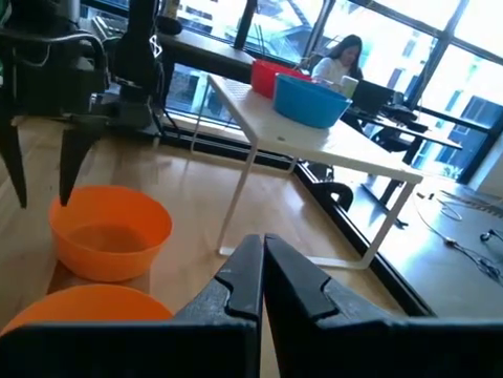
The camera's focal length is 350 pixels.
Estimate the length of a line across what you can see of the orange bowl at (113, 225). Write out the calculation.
Actual span ≈ 11.2 cm
Edge pixels: (52, 233), (170, 233)
Span in the image = 170 − 52 = 118 px
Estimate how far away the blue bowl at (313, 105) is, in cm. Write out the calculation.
Actual span ≈ 9.9 cm
Edge pixels: (274, 92), (342, 115)
Span in the image = √((342 − 274)² + (115 − 92)²) = 72 px
Depth = focal length × actual span / span in the image = 350 × 9.9 / 72 = 48.1 cm
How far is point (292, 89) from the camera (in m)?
0.468
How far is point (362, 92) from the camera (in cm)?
251.4
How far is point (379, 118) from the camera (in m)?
2.739
